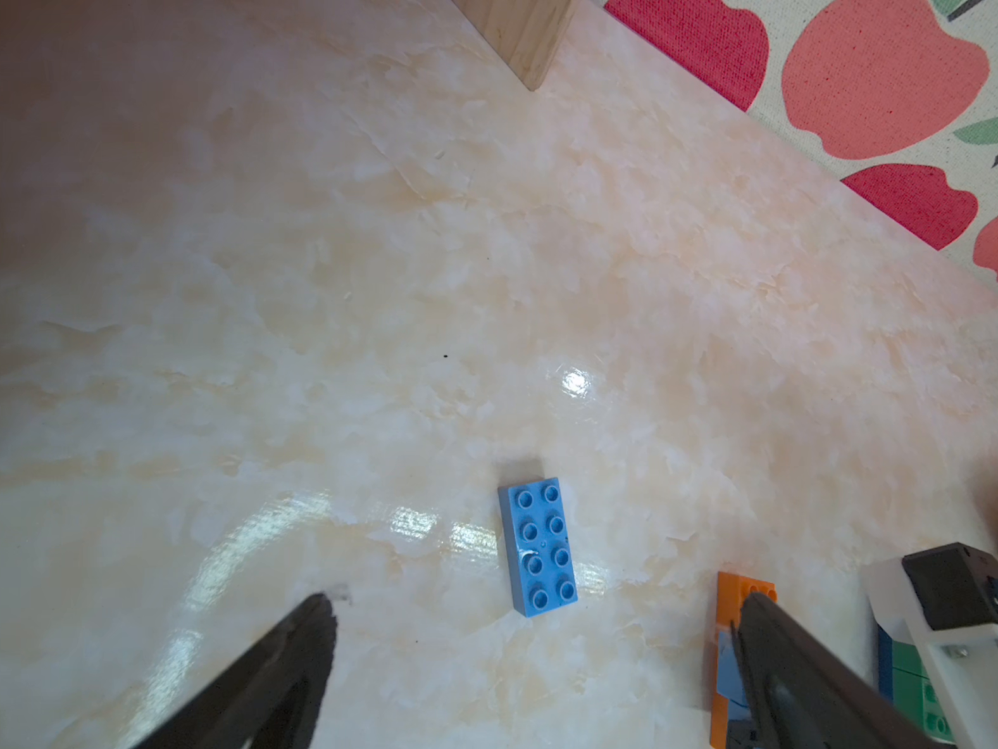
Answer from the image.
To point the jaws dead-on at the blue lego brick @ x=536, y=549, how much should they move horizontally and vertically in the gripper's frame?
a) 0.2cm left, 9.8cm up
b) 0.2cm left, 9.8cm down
b) 0.2cm left, 9.8cm down
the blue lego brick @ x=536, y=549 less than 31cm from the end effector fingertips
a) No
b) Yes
b) Yes
